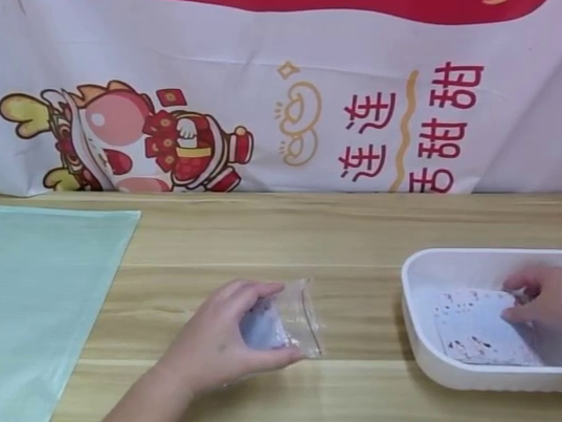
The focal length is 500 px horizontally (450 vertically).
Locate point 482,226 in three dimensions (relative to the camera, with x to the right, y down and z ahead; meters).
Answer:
(0.274, 0.024, 0.694)

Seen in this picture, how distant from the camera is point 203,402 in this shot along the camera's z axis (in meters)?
0.478

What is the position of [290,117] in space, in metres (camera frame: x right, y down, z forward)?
(0.012, -0.141, 0.686)

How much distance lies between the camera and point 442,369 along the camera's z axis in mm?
479

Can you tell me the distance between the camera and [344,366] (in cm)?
51.0

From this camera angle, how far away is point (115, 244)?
0.638m

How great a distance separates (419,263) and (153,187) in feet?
1.335

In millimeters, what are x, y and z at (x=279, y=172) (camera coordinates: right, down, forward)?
(-3, -64, 747)

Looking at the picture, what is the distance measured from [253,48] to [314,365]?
0.411 meters

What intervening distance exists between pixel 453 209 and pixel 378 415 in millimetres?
371

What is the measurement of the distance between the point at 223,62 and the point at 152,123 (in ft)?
0.473

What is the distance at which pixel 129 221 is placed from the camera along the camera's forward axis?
66.9 cm

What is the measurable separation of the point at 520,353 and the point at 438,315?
0.090 meters

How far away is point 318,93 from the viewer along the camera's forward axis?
670mm

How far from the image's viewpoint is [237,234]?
67.3 cm

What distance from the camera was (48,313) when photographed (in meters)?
0.558

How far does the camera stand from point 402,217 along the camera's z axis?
0.706 meters
